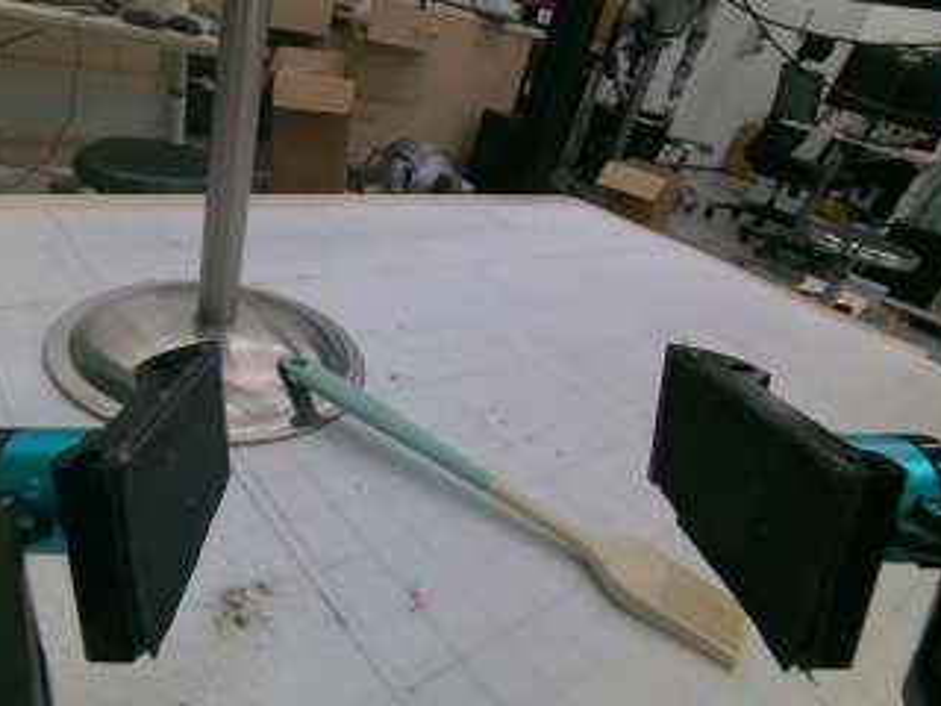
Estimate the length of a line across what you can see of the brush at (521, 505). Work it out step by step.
Physical size: about 20.4 cm
Edge pixels: (283, 360), (740, 639)
Size in the image = sqrt((740 - 283)^2 + (639 - 360)^2) = 535 px
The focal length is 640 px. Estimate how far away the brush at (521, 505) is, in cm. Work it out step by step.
Distance from the camera = focal length * physical size / size in the image = 640 * 20.4 / 535 = 24.4 cm
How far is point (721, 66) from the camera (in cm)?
429.4
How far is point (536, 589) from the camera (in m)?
0.223
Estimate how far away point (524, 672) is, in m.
0.194
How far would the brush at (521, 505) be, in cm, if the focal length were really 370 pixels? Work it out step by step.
Distance from the camera = focal length * physical size / size in the image = 370 * 20.4 / 535 = 14.1 cm
